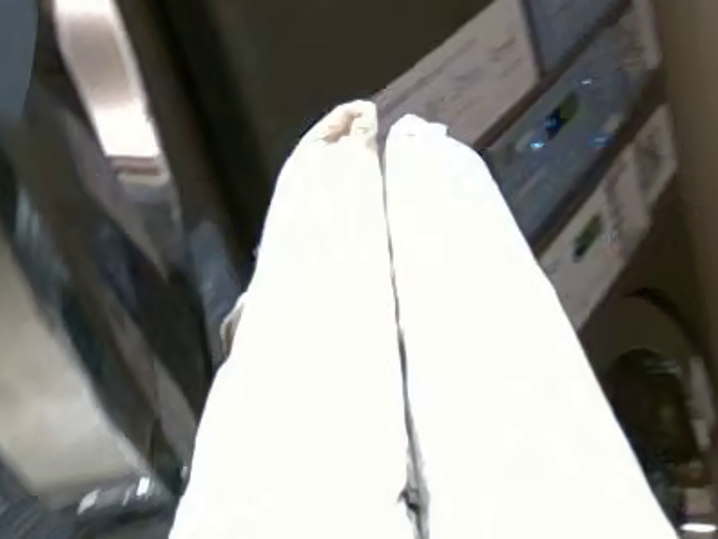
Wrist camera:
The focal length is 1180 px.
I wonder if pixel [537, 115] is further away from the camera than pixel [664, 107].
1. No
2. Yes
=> 1.
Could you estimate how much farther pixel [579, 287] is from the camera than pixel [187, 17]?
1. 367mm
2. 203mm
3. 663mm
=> 1.
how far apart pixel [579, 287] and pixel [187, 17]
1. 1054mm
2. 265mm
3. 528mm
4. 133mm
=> 3.
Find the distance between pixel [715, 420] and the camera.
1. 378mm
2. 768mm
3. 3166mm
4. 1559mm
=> 4.
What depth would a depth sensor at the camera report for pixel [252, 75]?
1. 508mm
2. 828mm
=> 2.
